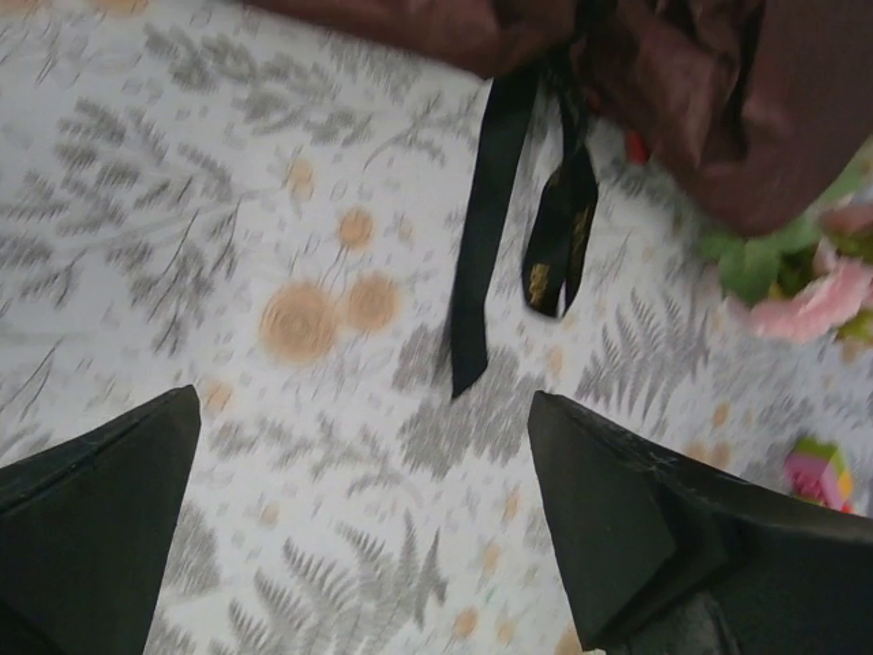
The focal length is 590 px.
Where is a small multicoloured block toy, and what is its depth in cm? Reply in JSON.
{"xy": [817, 467], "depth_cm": 53.4}
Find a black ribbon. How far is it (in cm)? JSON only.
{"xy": [559, 232], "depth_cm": 33.9}
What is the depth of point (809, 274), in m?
0.372
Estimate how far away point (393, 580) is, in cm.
33.1
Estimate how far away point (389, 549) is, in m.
0.327
